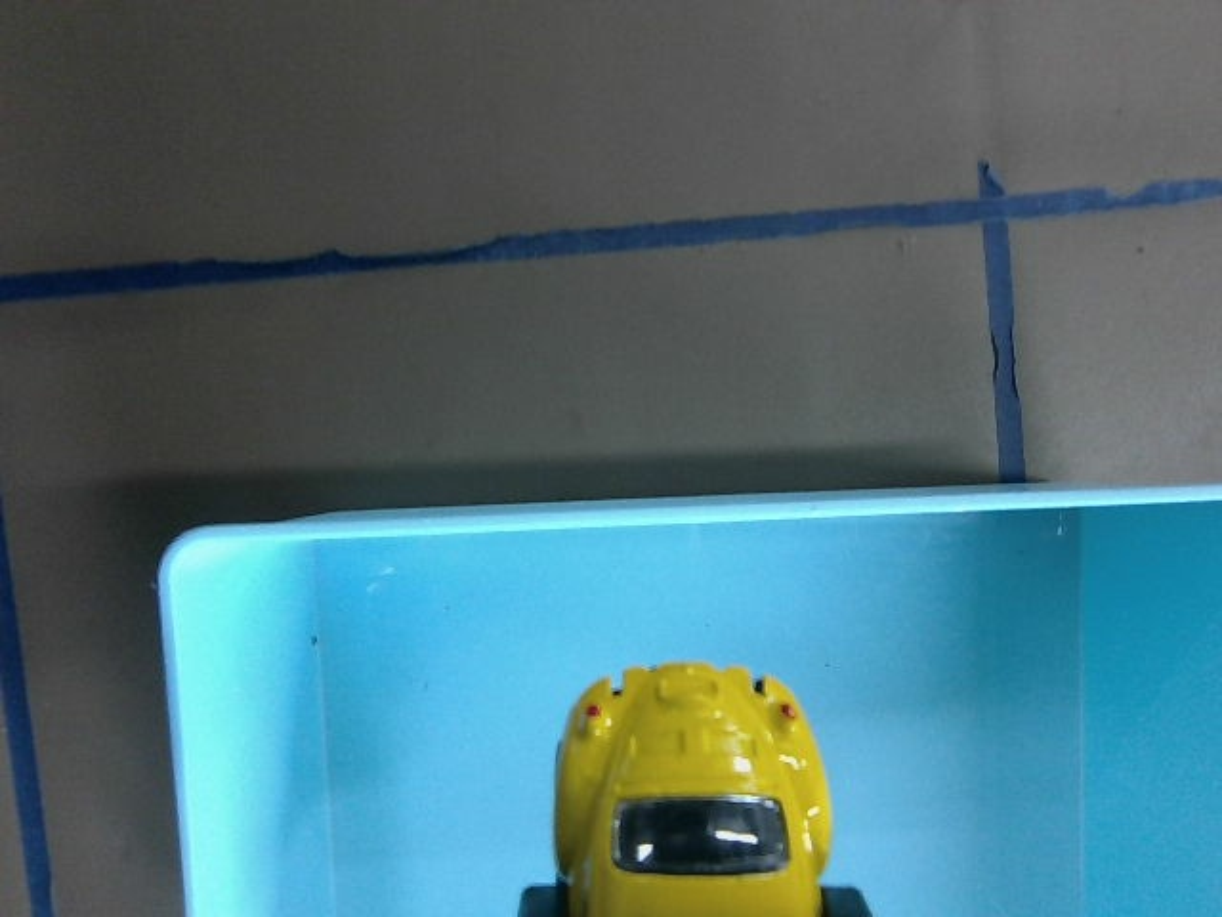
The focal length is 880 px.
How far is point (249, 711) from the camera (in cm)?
28.4
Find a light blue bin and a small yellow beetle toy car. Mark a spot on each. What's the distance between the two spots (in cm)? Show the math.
Light blue bin: at (999, 658), depth: about 35.2 cm
Small yellow beetle toy car: at (694, 803), depth: about 13.9 cm
Offset across the image: about 14.3 cm
Depth offset = 35.2 - 13.9 = 21.3 cm
Total distance = sqrt(offset across the image^2 + depth offset^2) = sqrt(14.3^2 + 21.3^2) = 25.7 cm
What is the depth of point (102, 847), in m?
0.347
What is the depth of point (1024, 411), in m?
0.351
